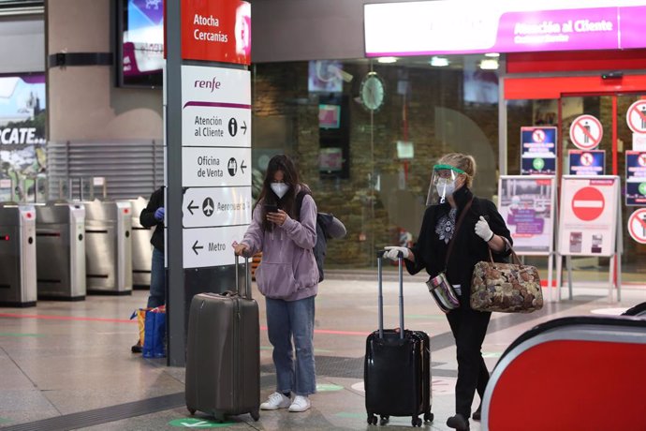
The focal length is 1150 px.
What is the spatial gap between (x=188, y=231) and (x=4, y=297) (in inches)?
230

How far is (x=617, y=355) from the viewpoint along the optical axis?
4.14 metres

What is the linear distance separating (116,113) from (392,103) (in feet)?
13.2

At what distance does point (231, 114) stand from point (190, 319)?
2.42 metres

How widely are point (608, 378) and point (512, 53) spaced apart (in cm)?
1183

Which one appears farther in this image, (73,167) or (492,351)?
(73,167)

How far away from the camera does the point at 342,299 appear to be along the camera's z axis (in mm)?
14367

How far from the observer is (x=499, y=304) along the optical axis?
6.34 m

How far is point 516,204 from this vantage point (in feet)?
46.6

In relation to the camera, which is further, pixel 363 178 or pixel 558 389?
pixel 363 178

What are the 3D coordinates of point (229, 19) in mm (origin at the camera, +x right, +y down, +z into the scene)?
(-751, -1581, 9281)

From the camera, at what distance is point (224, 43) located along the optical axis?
920 centimetres

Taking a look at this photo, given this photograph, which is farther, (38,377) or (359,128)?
(359,128)

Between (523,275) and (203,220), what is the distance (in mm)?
3360

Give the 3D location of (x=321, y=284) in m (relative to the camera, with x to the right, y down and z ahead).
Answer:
(-0.02, 0.97, 16.28)

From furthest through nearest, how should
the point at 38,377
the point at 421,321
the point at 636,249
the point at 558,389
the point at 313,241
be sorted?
1. the point at 636,249
2. the point at 421,321
3. the point at 38,377
4. the point at 313,241
5. the point at 558,389

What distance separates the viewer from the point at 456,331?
6684mm

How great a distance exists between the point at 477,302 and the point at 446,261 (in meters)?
0.35

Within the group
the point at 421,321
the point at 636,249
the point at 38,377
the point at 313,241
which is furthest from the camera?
the point at 636,249

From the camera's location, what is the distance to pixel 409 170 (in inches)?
660

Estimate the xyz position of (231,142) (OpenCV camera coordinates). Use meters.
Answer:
(-0.73, -0.58, 9.22)

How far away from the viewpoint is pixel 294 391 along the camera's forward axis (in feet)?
25.1

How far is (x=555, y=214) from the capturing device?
1445 centimetres
